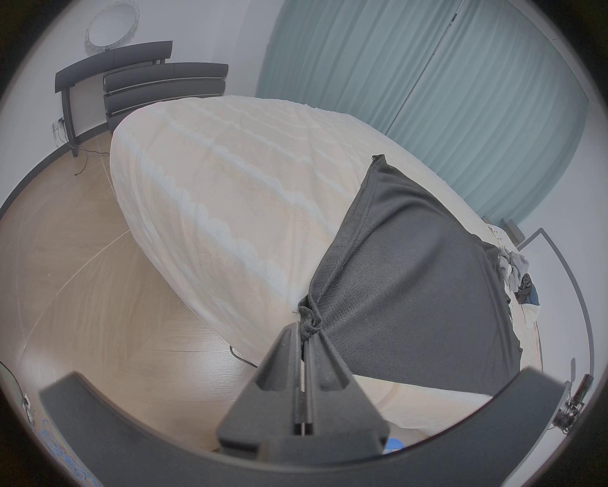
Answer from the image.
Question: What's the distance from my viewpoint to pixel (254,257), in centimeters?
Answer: 12.3 centimeters

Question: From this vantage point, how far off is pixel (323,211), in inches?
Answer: 6.6 inches

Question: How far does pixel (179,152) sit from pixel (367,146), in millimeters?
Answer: 502 millimeters

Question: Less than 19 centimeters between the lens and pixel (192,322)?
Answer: no

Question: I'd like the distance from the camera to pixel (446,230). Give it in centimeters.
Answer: 26.8 centimeters

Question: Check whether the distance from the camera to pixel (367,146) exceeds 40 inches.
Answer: no

